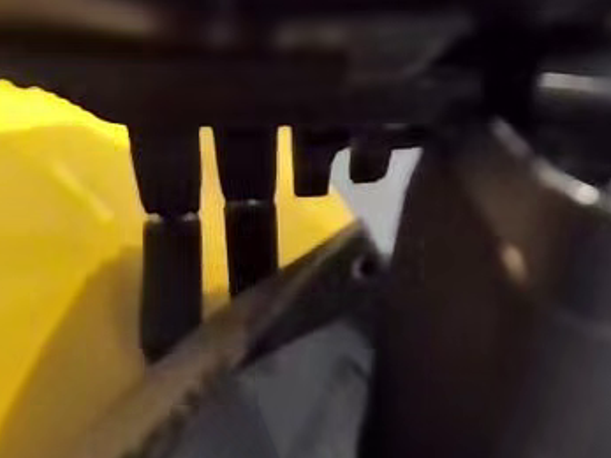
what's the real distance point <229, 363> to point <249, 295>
It's about 0.019 meters.
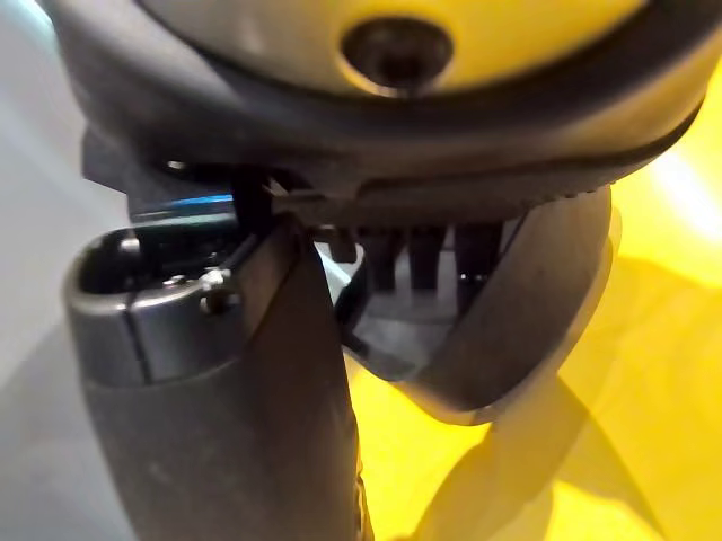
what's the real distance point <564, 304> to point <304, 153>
It's about 0.087 meters.
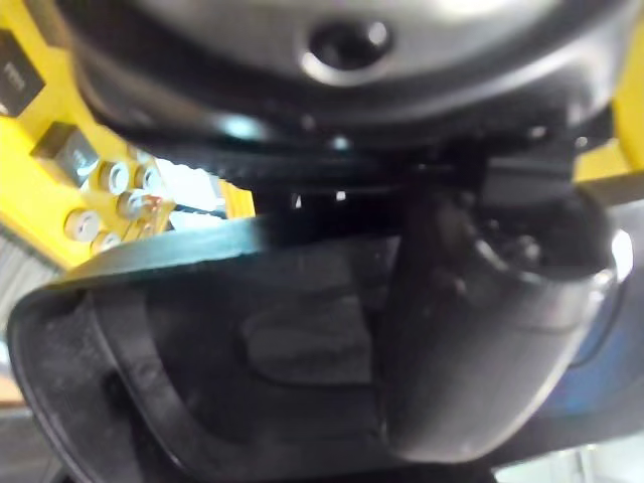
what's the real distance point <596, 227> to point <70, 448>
It's about 0.152 meters.
